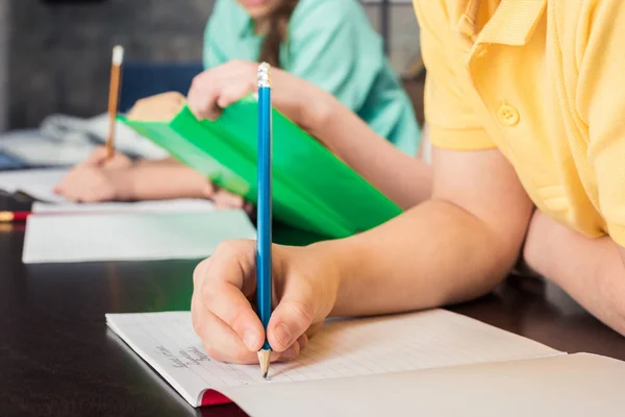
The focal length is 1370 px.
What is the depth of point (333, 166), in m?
0.988
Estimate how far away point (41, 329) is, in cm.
79.5
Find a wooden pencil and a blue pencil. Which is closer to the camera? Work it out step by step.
Wooden pencil: at (114, 97), depth ≈ 130.8 cm
Blue pencil: at (263, 210), depth ≈ 69.3 cm
Comparison: 69.3 < 130.8
Answer: blue pencil
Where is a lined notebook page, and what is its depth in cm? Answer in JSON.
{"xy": [325, 347], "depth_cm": 75.4}
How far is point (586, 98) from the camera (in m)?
0.708
